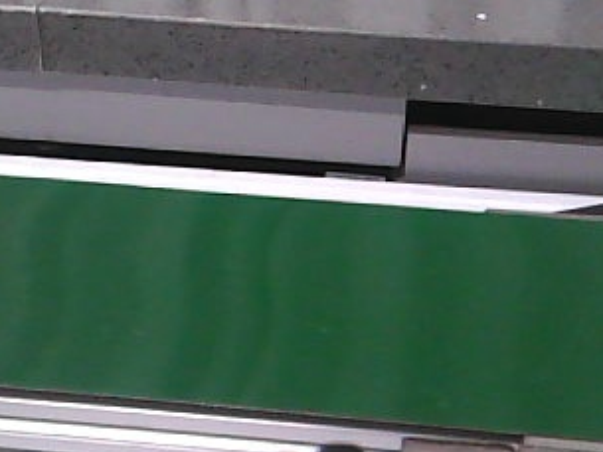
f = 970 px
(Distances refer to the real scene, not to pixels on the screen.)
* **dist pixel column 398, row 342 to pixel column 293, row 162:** 12.1 inches.
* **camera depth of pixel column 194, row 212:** 16.0 inches.
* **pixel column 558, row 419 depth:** 11.6 inches.
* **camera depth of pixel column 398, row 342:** 13.0 inches.
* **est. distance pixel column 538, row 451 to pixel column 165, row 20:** 14.7 inches.
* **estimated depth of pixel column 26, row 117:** 24.5 inches.
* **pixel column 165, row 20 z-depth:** 22.5 inches.
